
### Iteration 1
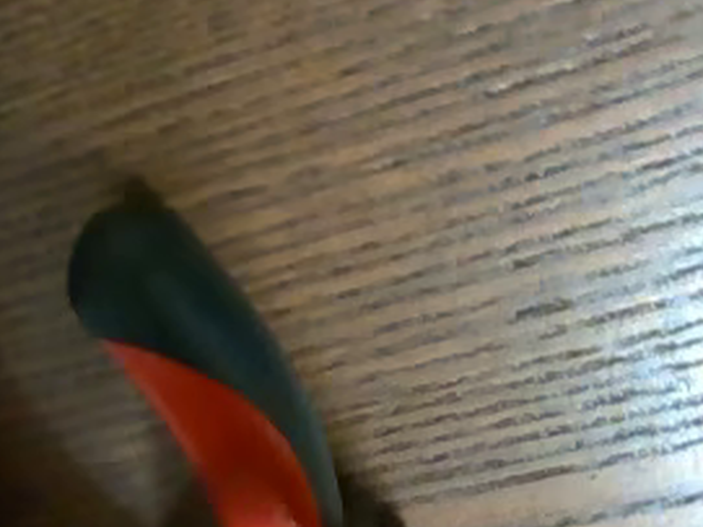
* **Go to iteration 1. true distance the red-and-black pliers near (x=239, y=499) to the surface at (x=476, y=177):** 3.8 centimeters

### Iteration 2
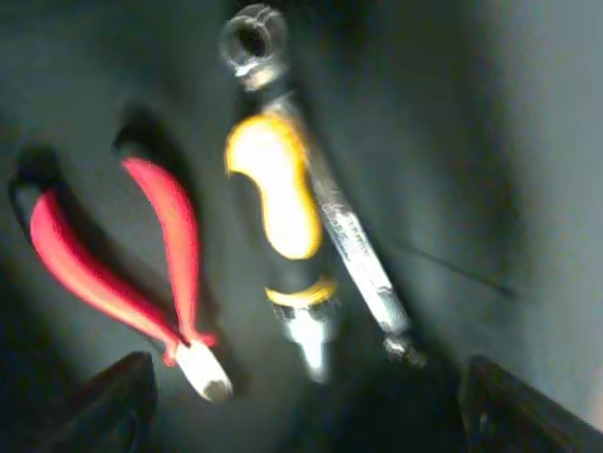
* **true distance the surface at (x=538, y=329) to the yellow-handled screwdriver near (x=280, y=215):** 18.3 centimeters
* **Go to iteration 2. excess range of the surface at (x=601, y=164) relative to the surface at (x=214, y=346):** 4.6 centimeters
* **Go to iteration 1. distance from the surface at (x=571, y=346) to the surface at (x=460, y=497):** 2.1 centimeters
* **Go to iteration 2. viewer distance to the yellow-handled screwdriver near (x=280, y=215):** 14.0 centimeters
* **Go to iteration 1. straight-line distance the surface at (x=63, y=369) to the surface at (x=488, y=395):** 4.4 centimeters
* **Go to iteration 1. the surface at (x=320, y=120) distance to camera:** 7.6 centimeters
